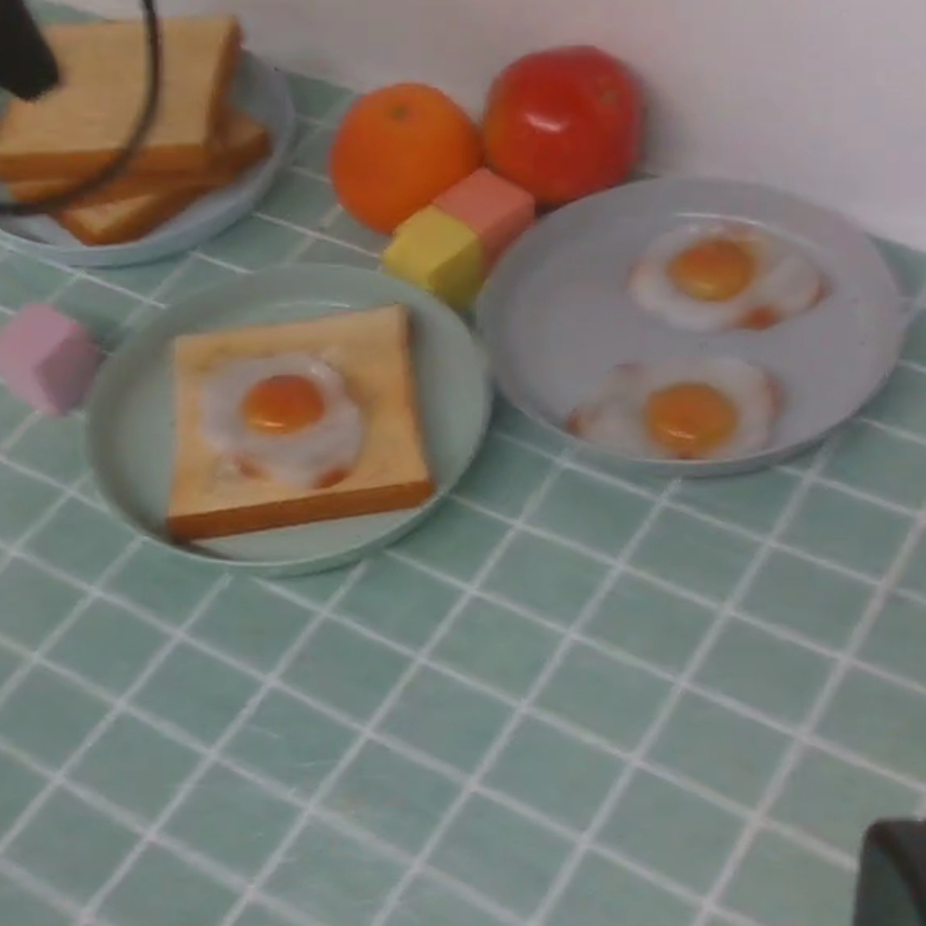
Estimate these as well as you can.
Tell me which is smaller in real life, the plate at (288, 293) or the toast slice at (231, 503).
The toast slice

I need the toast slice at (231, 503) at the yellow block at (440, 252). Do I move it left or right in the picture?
Right

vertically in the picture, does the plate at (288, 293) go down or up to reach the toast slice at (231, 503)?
Down

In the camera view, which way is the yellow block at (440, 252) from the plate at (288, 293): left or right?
Right

